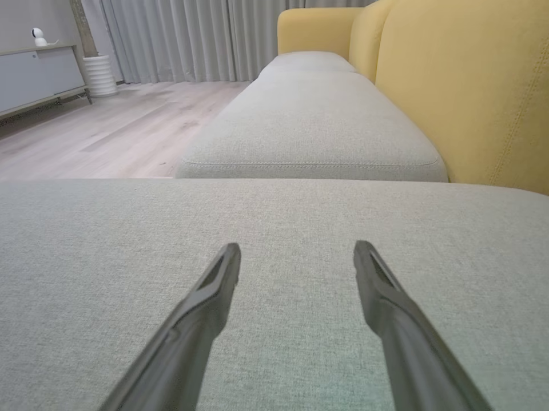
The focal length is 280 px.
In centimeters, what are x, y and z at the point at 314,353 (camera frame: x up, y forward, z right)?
(-9.0, 16.2, 2.4)

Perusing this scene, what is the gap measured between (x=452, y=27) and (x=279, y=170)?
19.16 inches

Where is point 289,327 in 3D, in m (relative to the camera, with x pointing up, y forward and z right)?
(-0.080, 0.177, 0.010)

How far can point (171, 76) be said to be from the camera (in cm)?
360.0

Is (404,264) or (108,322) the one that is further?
(404,264)

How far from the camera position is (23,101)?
2.085 meters

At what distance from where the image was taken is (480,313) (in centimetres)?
17.9

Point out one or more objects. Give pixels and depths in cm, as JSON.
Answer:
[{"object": "low cabinet", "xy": [1, 85], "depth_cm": 192.3}, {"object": "yellow sofa backrest", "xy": [521, 85], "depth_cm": 39.6}]

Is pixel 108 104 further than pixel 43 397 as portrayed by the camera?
Yes

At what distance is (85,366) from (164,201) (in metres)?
0.197

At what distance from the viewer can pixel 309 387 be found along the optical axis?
0.146 metres

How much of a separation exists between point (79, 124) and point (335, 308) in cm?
252.3

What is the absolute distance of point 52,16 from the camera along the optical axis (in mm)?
2583

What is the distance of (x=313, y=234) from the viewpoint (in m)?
0.260

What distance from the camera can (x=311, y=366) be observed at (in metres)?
0.156

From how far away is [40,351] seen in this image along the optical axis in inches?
6.87

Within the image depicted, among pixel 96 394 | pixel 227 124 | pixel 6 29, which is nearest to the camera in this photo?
pixel 96 394

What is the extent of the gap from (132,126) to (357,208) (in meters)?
2.088
